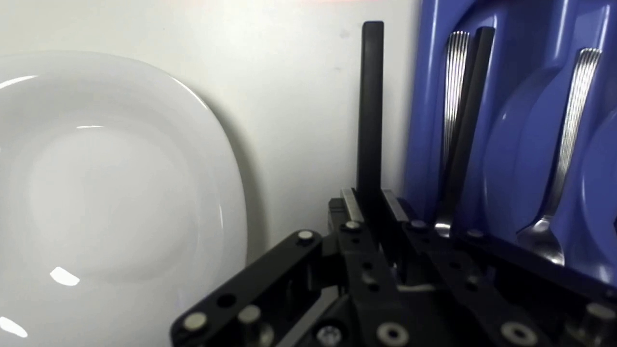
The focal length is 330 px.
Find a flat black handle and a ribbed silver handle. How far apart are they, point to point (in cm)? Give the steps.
Flat black handle: pixel (371, 105), depth ~ 16.6 cm
Ribbed silver handle: pixel (452, 91), depth ~ 21.6 cm
Gap in the image plane ~ 6.7 cm
Depth gap = 21.6 - 16.6 = 5.0 cm
Straight-line distance = sqrt(gap in the image plane**2 + depth gap**2) = sqrt(6.7**2 + 5.0**2) = 8.4 cm
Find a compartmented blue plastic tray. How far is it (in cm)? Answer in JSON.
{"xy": [424, 111], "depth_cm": 18.4}
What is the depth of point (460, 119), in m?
0.214
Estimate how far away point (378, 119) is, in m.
0.167
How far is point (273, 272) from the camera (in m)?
0.100
